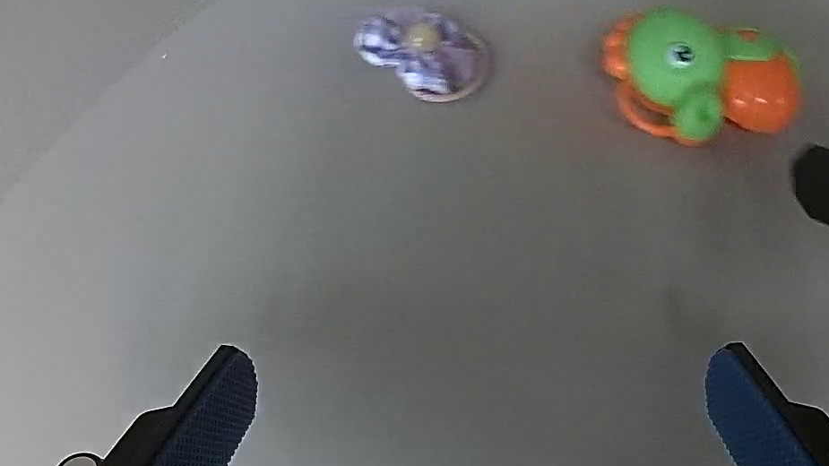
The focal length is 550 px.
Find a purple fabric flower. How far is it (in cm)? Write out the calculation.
Pixel: (418, 56)
Endpoints: (371, 14), (478, 88)
Apparent size = sqrt((478 - 371)^2 + (88 - 14)^2) = 130 px
Physical size: about 4.4 cm
Distance = focal length * physical size / apparent size = 550 * 4.4 / 130 = 18.6 cm
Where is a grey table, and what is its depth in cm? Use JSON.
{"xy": [481, 267], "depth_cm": 14.8}
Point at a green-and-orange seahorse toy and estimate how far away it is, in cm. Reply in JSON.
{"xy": [705, 79], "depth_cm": 15.7}
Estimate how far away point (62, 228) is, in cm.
14.7
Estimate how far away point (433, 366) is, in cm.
13.3
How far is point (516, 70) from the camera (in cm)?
19.1
